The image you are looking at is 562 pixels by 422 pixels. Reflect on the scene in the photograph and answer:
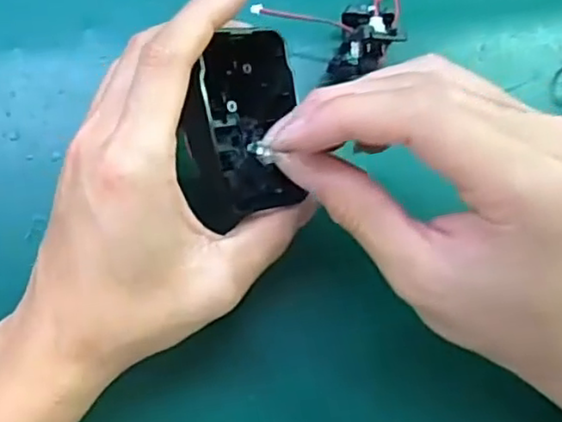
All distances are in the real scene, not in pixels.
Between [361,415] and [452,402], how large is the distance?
0.037m

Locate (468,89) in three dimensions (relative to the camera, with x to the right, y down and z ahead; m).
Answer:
(0.058, -0.040, 0.226)

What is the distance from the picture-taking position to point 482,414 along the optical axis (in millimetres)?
301

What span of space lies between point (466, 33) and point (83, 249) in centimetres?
22.6

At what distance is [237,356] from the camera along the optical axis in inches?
11.63

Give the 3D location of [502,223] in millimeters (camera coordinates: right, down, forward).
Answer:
(60, 2, 207)

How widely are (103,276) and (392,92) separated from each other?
0.112m

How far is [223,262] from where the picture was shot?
23.8 cm

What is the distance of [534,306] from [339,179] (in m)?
0.068

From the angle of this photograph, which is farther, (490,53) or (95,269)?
(490,53)

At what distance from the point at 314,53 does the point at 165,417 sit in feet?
0.597

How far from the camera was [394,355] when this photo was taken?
0.301 meters

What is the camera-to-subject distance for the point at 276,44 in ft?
0.863

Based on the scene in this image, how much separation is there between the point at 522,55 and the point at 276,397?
20.0 cm

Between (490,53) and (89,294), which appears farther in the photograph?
(490,53)

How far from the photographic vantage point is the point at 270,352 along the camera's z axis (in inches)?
11.77

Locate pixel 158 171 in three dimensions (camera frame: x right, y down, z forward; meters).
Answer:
(-0.042, -0.013, 0.218)

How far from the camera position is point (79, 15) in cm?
31.3

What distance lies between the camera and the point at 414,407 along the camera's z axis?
304 mm

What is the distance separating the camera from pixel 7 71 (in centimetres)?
30.0
